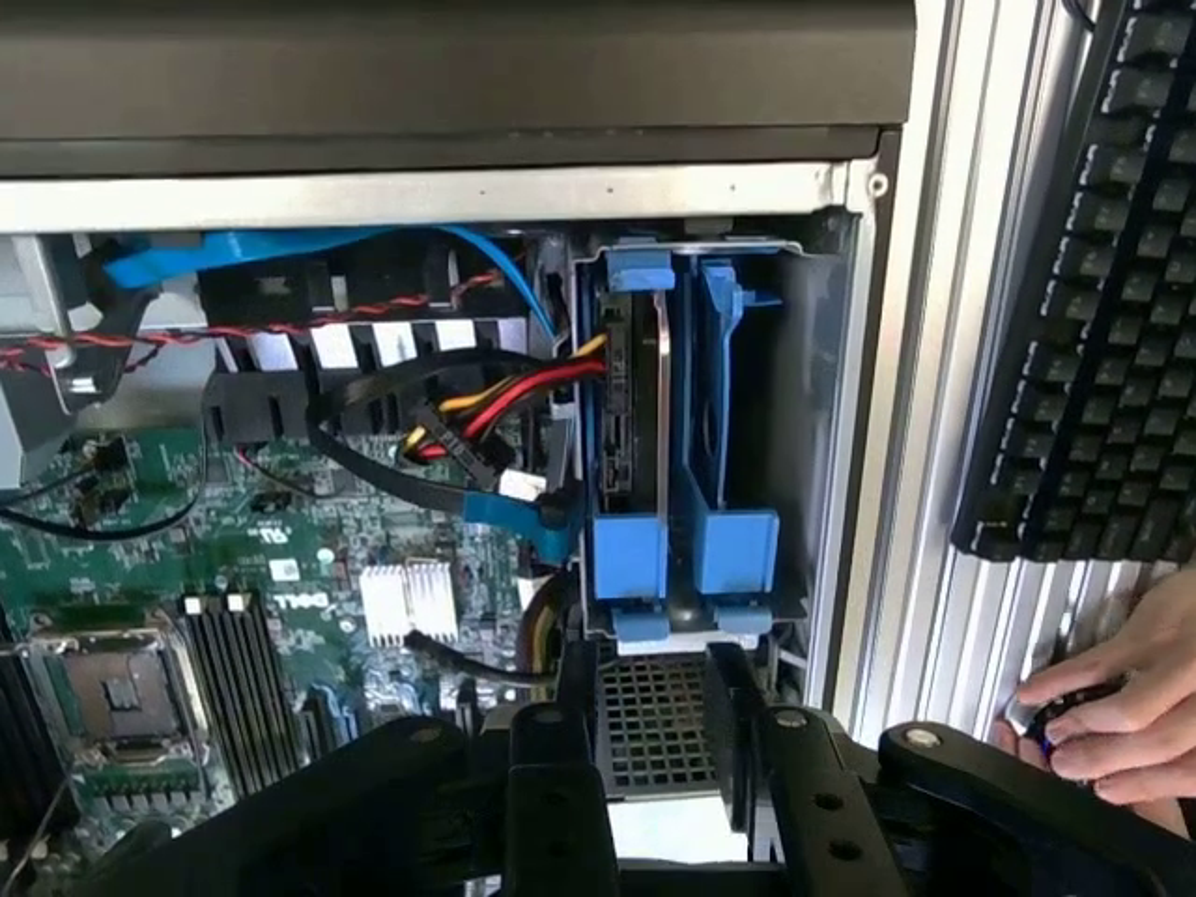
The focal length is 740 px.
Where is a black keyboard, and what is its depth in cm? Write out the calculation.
Pixel: (1081, 475)
Endpoints: (1074, 107), (1074, 557)
Span in pixels = 557 - 107 = 450 px
Actual span: about 21.6 cm
Depth = focal length * actual span / span in pixels = 740 * 21.6 / 450 = 35.5 cm
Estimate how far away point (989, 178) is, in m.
0.337
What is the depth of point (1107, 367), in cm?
33.4
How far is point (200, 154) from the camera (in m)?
0.158
